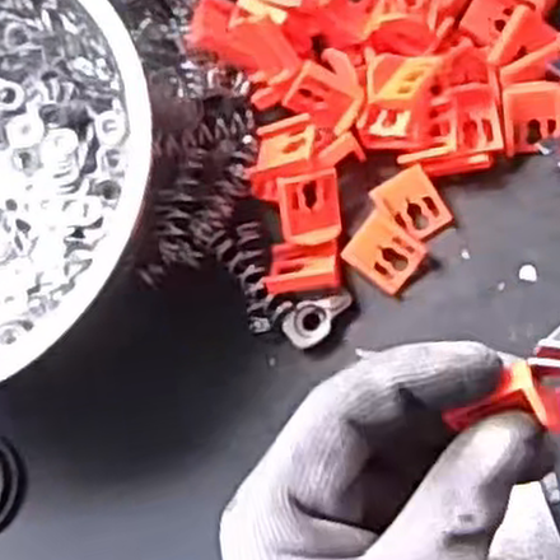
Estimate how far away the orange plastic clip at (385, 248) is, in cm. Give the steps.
Edge pixels: (355, 230), (418, 276)
True size ≈ 3.2 cm
Size in pixels = √((418 - 355)² + (276 - 230)²) = 78 px
Focal length ≈ 980 px
Depth = focal length × true size / size in pixels = 980 × 3.2 / 78 = 40.2 cm
